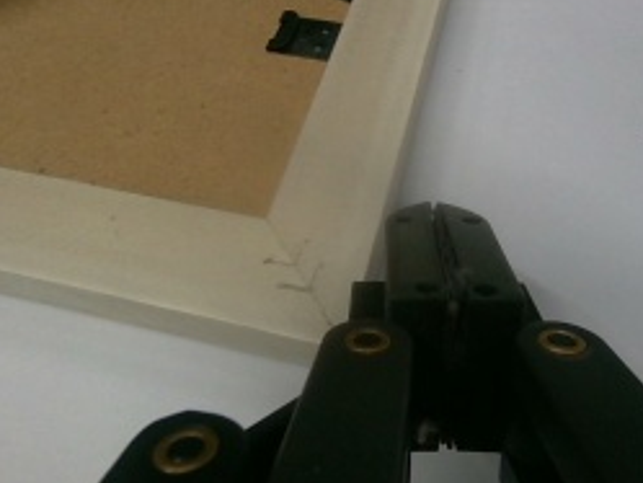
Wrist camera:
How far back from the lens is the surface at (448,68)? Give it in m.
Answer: It's 0.155 m away.
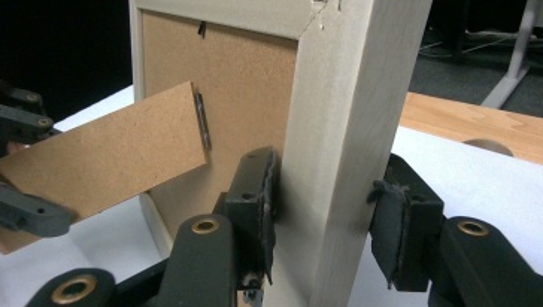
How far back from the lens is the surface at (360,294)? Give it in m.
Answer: It's 0.211 m away.
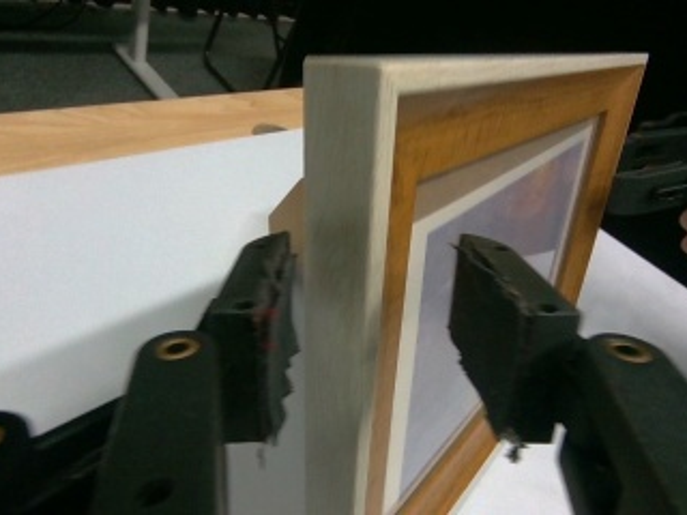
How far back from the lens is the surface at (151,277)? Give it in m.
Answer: It's 0.266 m away.
